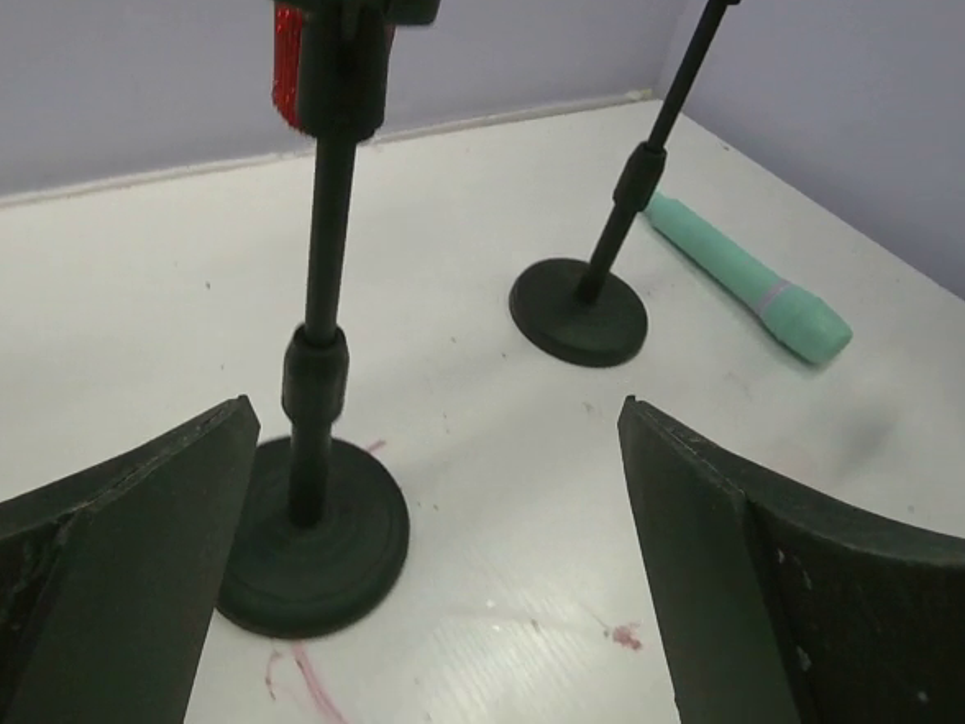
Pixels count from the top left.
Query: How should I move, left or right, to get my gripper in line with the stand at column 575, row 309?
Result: right
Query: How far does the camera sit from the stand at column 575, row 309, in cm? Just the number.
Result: 48.8
